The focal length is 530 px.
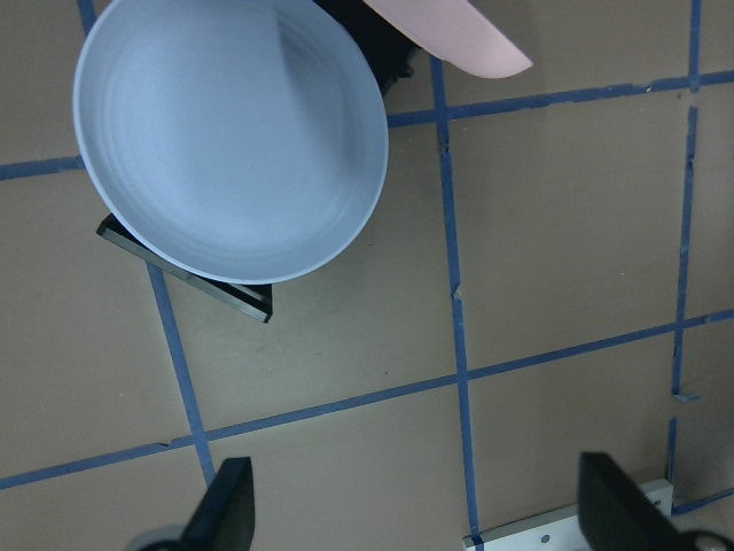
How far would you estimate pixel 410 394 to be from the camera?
49.4 centimetres

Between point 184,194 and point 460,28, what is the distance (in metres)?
0.222

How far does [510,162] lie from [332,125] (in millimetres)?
164

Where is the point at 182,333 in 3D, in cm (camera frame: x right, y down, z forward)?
(-15.0, 4.5, 42.6)

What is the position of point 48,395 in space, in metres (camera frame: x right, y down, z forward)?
(-0.250, 0.092, 0.414)

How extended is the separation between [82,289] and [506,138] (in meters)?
0.356

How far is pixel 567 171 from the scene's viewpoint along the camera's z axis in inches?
18.39

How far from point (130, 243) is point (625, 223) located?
1.393ft

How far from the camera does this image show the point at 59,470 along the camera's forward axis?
43.3 centimetres

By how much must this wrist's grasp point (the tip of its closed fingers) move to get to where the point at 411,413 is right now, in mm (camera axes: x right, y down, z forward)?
(26, 70, 339)

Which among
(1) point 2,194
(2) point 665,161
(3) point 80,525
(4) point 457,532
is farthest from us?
(4) point 457,532

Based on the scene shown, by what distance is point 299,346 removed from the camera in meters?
0.454

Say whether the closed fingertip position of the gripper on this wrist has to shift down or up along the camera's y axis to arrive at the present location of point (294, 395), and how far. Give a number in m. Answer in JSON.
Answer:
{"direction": "down", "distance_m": 0.045}

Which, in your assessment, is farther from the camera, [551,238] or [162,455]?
[551,238]

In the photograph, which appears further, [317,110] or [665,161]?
[665,161]

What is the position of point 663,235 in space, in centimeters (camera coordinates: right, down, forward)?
(28.2, -4.0, 51.1)

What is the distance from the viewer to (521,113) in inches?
17.40

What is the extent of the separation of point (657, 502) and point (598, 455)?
57.7 cm

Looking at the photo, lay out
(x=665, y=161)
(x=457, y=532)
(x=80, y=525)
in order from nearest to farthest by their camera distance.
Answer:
(x=80, y=525), (x=665, y=161), (x=457, y=532)

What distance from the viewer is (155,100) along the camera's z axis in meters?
0.354

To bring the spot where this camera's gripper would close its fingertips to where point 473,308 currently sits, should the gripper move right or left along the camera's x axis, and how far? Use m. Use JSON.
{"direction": "right", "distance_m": 0.081}

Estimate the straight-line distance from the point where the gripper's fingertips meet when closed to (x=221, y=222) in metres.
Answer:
0.267

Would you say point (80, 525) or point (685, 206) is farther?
point (685, 206)

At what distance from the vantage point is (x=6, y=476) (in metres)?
0.424

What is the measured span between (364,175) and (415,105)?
0.281ft

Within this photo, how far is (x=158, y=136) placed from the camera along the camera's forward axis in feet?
1.181

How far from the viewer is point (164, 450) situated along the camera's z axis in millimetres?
451
